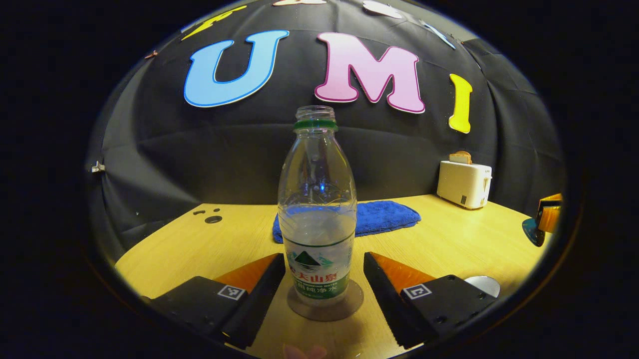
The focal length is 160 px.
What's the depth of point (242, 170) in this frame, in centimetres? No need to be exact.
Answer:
40 centimetres
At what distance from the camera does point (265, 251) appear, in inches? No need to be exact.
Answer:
10 inches
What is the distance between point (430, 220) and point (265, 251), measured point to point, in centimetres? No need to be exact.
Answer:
38 centimetres
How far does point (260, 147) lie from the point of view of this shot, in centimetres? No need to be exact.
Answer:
38 centimetres
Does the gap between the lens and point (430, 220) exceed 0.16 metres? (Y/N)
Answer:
Y
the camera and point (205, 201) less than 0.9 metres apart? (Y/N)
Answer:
Y
